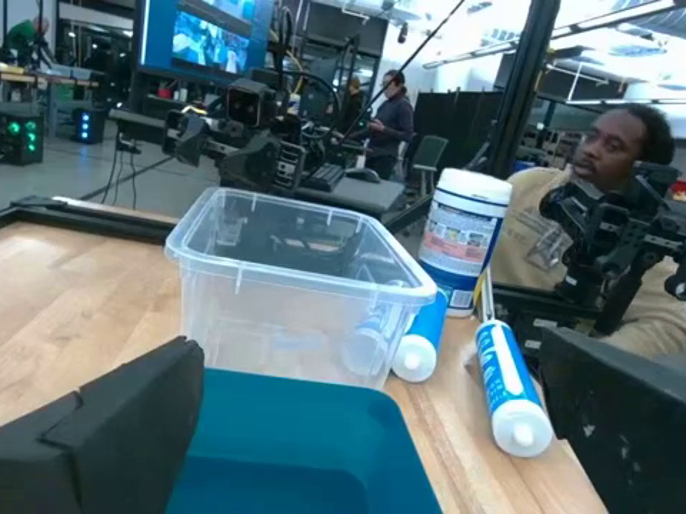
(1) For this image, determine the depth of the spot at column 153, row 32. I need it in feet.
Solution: 3.9 feet
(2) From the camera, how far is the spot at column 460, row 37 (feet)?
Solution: 16.5 feet
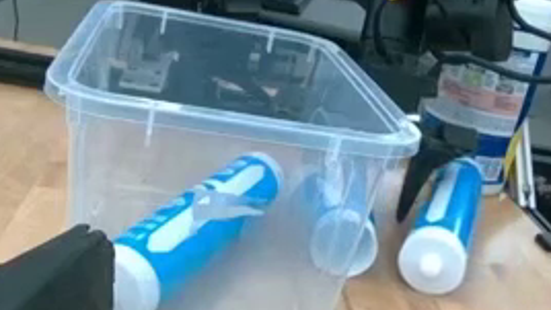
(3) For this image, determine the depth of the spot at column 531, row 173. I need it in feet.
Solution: 2.5 feet
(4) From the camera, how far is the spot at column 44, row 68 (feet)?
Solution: 2.6 feet
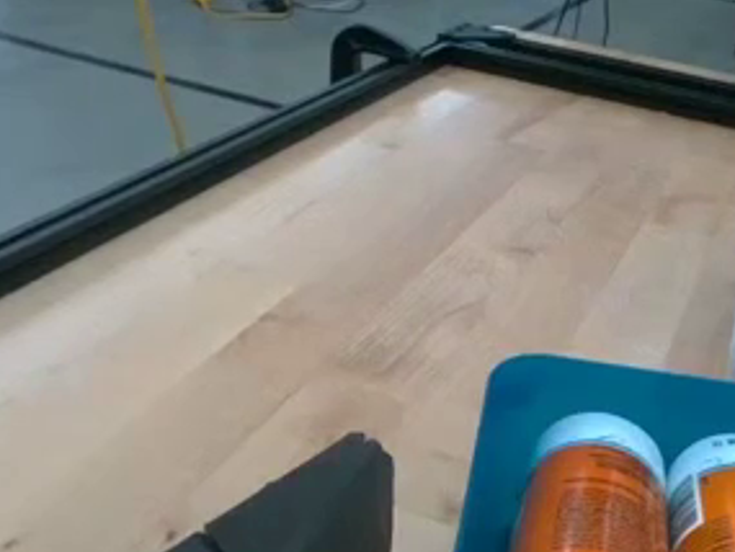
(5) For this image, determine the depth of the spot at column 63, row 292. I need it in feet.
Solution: 1.5 feet
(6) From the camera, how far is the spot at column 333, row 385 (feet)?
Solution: 1.3 feet
